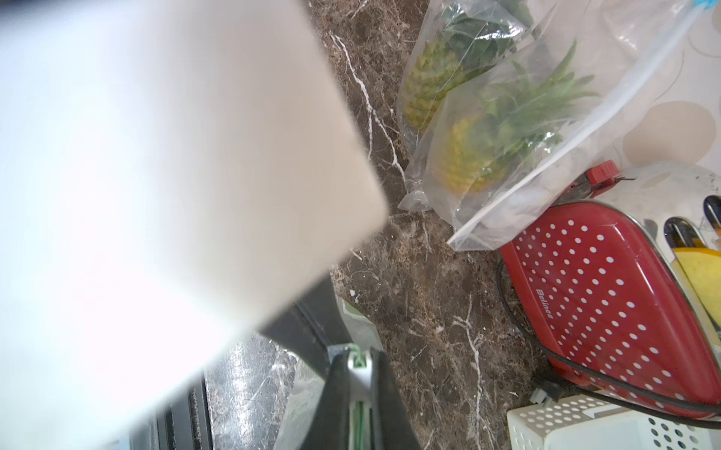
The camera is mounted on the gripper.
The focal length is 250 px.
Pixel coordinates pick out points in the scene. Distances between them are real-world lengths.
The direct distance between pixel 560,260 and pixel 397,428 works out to 37.0 centimetres.
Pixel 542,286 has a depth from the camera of 37.2 centimetres.
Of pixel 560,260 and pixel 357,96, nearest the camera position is pixel 560,260.
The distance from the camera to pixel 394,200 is 42.4 centimetres.
